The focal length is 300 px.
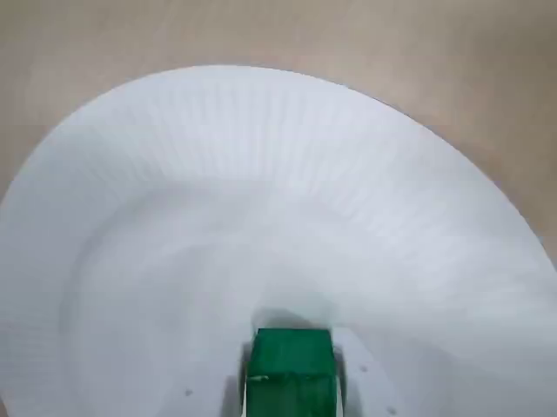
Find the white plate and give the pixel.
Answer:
(260,200)

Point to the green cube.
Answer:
(291, 373)

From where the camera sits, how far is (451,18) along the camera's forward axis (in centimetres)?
8.1
